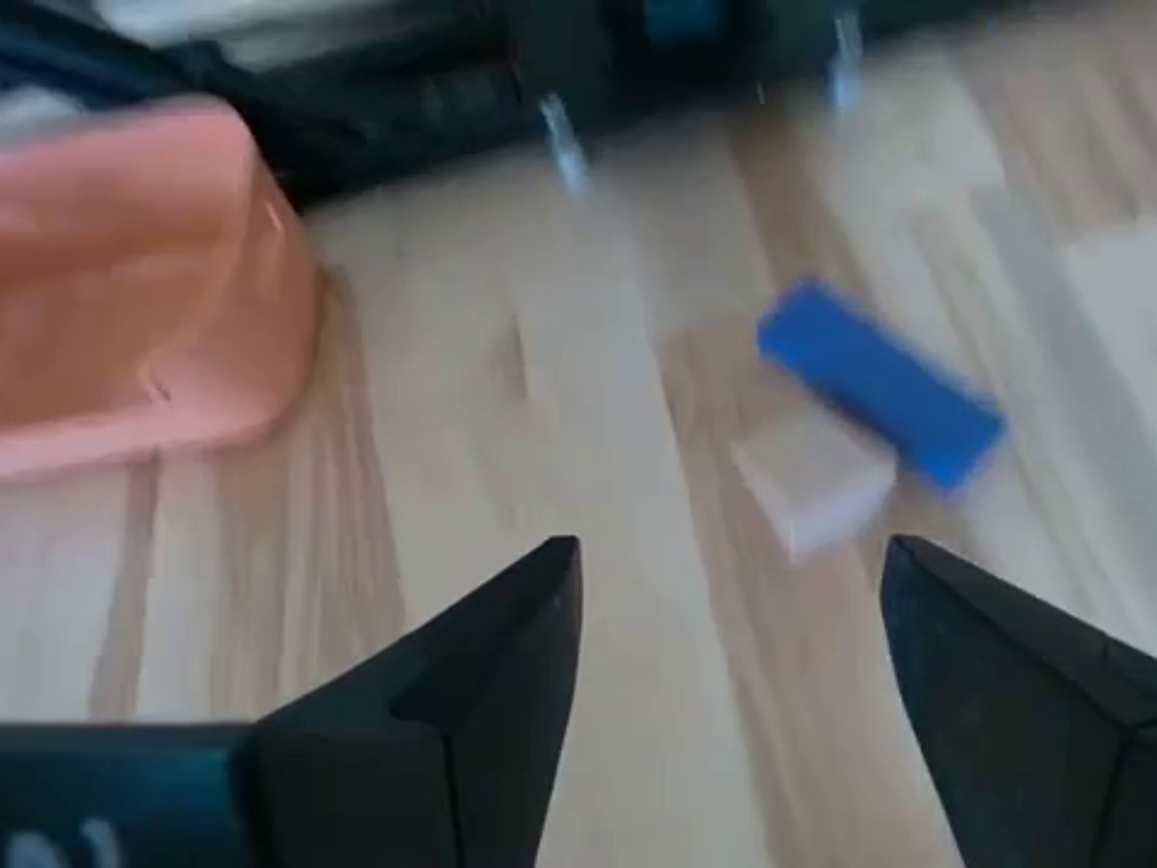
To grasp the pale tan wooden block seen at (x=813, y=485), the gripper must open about four centimetres.
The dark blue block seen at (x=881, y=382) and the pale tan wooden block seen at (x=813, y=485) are four centimetres apart.
